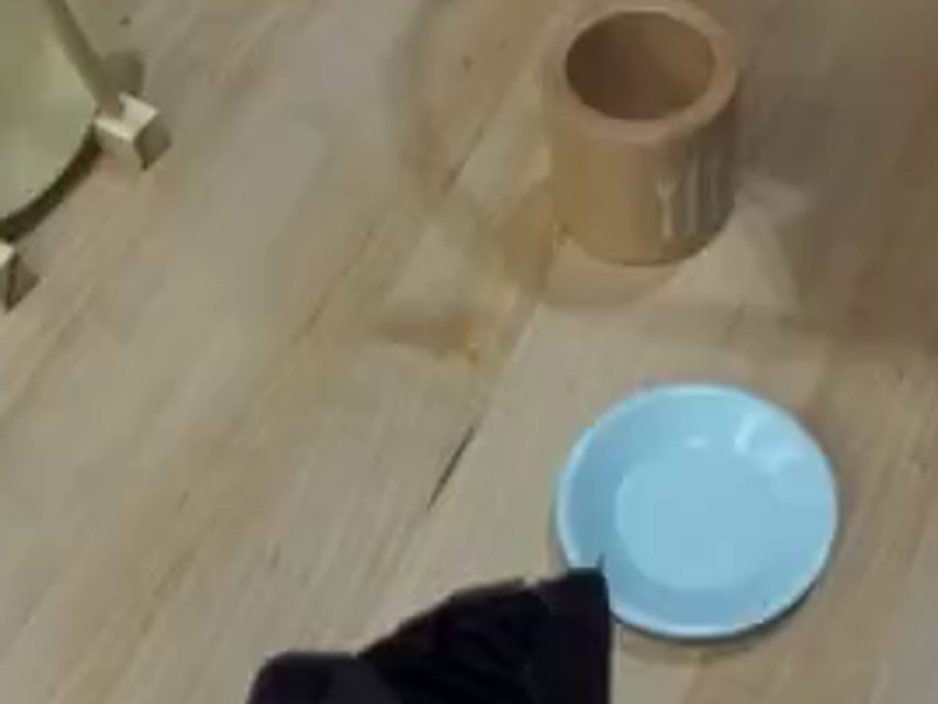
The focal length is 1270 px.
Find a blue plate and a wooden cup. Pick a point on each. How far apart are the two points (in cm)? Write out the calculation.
Blue plate: pixel (698, 509), depth: about 36.5 cm
Wooden cup: pixel (642, 71), depth: about 39.5 cm
Offset in the image plane: about 13.6 cm
Depth offset = 39.5 - 36.5 = 3.0 cm
Total distance = sqrt(offset in the image plane^2 + depth offset^2) = sqrt(13.6^2 + 3.0^2) = 13.9 cm
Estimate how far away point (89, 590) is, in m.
0.36
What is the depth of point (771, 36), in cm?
45.1
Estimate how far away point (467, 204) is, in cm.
42.2
